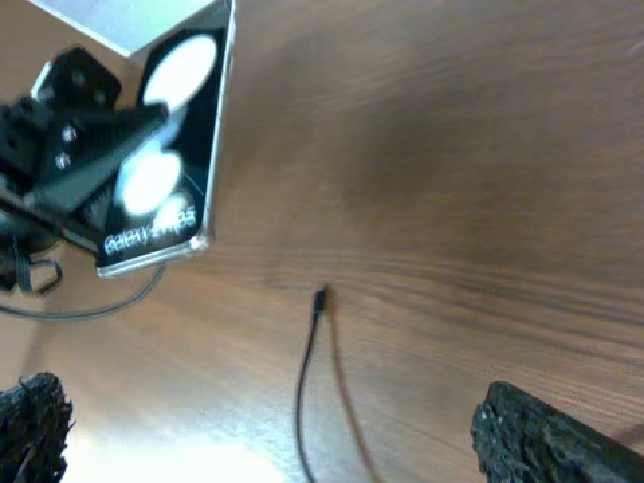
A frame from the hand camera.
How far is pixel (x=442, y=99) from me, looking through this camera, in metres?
0.33 metres

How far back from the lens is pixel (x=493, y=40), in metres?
0.32 metres

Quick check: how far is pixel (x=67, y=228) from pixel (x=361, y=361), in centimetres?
21 centimetres

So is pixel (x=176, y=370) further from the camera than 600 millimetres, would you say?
no

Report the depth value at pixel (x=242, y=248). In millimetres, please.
437 millimetres

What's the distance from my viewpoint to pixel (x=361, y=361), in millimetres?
308 millimetres

